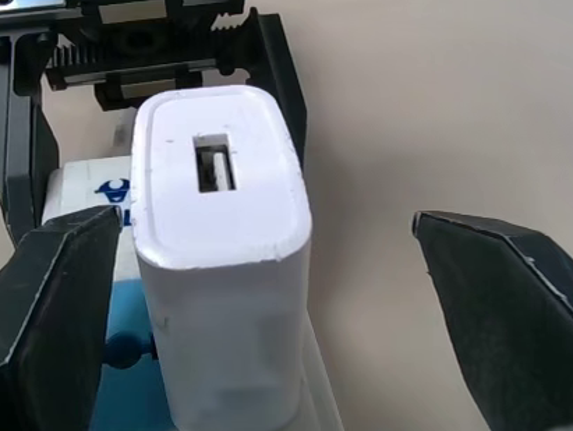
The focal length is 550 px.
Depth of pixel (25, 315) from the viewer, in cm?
6.2 cm.
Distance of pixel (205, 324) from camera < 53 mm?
No.
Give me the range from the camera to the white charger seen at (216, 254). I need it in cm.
7.9 cm.
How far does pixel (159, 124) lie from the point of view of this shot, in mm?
101 mm.
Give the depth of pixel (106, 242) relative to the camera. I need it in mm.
100 mm.
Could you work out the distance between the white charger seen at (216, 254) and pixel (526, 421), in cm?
4.6 cm.
